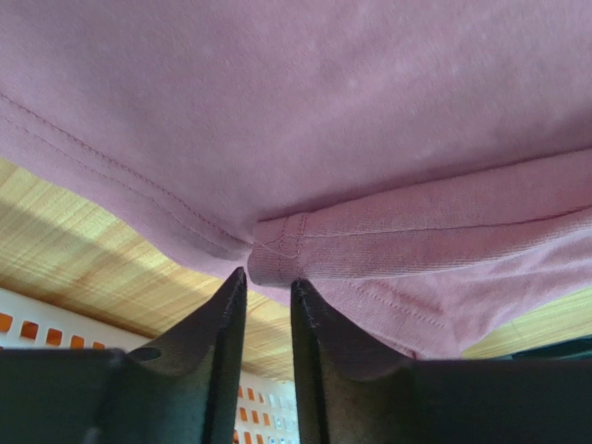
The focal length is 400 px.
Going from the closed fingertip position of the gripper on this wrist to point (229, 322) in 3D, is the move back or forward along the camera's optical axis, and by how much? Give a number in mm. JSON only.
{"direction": "back", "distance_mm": 57}

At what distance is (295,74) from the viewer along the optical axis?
10.4cm

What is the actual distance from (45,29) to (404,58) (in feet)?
0.282

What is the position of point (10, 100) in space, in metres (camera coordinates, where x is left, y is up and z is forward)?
(0.075, 0.032, 0.100)

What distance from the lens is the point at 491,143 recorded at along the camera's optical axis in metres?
0.129

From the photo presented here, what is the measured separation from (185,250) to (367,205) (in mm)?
68

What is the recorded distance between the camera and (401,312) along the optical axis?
199 millimetres

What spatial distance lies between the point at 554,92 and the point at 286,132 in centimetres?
7.5

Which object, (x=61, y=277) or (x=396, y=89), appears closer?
(x=396, y=89)

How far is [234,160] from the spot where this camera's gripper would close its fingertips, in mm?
48

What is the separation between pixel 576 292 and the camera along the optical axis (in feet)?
0.698

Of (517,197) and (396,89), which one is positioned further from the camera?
(517,197)

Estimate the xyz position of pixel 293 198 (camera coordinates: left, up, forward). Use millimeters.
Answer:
(1, 8, 140)

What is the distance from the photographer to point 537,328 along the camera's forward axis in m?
0.250

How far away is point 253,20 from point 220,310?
69mm

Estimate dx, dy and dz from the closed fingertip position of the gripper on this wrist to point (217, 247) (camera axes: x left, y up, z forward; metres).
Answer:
(0.019, 0.011, 0.001)

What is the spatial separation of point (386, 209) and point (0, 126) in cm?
11.9

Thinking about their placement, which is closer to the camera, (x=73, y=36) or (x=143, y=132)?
(x=73, y=36)

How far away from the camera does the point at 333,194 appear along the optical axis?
14.0 cm

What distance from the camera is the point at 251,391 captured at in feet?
0.805

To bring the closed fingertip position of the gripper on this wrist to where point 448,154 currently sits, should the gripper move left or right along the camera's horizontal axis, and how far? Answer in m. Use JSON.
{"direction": "right", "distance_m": 0.059}

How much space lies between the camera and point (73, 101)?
0.102 meters

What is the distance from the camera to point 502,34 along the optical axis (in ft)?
0.327

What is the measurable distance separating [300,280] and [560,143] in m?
0.094

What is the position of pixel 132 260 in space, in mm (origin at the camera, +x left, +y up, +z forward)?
(68, -16, 161)

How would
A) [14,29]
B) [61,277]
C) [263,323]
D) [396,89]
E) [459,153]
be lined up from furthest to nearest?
[263,323], [61,277], [459,153], [396,89], [14,29]

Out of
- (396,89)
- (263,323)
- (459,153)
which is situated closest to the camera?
(396,89)
